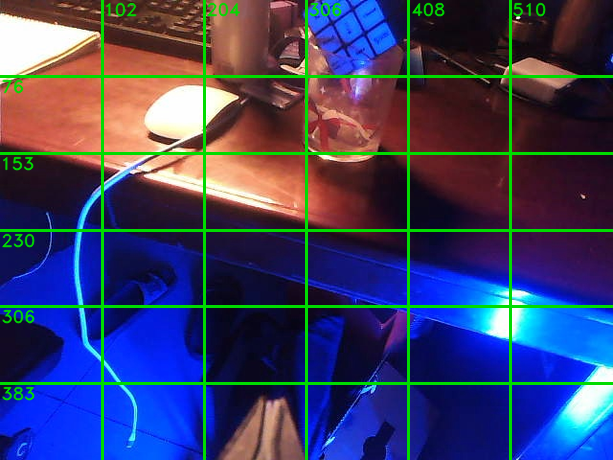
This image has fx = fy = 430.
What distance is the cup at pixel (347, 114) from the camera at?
36.3 cm
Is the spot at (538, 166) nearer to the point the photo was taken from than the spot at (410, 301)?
Nope
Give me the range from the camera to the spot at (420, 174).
39.1 cm
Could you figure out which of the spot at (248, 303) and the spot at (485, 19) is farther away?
The spot at (248, 303)
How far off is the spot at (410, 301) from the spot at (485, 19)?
62.3 cm
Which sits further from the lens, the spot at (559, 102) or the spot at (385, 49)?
The spot at (559, 102)
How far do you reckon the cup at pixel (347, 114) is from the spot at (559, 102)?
35.6 cm
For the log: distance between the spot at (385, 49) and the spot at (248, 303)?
106.9 cm
